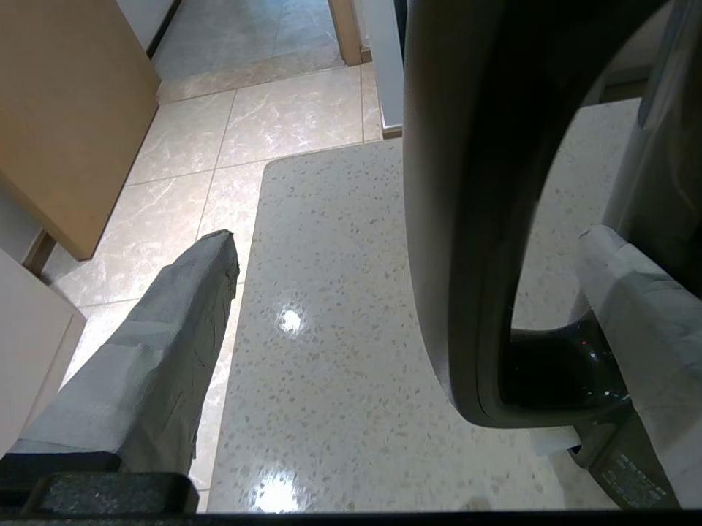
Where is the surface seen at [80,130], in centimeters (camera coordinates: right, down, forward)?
(-97.0, -47.8, 174.7)

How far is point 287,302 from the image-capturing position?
0.983 feet

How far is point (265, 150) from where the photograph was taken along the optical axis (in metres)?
1.860

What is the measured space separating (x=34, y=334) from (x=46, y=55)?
986 millimetres

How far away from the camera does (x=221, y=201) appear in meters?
1.717

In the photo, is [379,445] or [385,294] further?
[385,294]

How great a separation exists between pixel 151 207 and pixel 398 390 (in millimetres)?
1746

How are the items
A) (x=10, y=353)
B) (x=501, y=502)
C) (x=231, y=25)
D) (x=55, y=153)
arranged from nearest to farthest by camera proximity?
(x=501, y=502), (x=10, y=353), (x=55, y=153), (x=231, y=25)

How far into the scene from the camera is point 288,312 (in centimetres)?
29.4

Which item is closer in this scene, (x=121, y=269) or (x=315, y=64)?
(x=121, y=269)

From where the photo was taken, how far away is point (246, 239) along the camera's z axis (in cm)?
155.5

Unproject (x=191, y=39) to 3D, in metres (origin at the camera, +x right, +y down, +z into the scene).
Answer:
(-0.897, -1.262, 2.728)

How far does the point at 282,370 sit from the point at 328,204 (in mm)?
133

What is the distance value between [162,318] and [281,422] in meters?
0.160

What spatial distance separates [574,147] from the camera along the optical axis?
0.329 meters

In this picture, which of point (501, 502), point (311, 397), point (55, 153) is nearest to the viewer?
point (501, 502)

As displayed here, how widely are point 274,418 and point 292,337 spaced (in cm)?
4.9

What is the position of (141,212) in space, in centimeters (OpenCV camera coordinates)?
(-77.2, -18.7, 179.0)

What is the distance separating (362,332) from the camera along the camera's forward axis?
0.274 m

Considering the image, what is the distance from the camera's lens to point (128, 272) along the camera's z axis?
5.237 feet

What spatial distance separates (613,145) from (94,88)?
201.6cm

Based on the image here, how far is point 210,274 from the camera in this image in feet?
0.401
